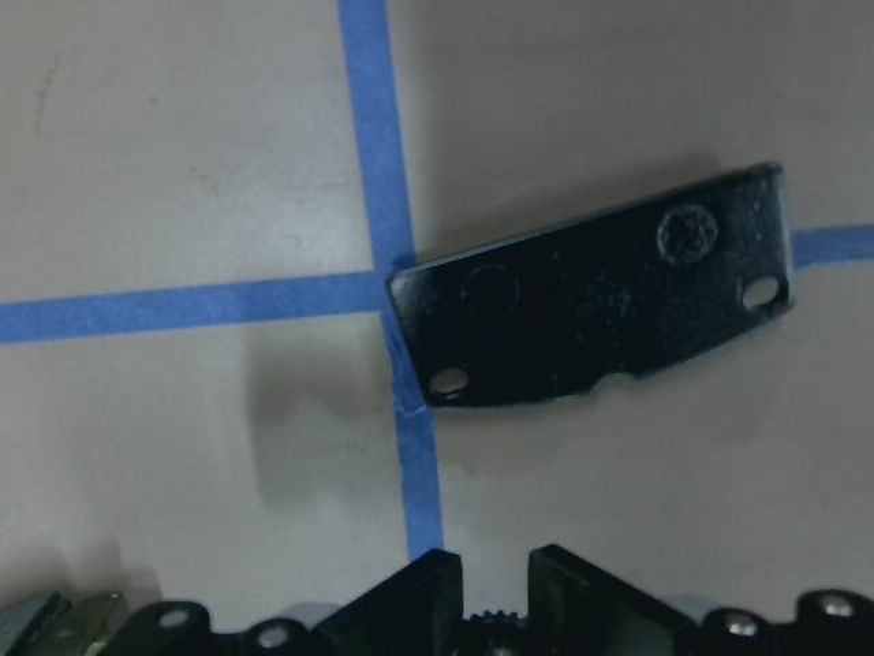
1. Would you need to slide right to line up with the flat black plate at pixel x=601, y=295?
Yes
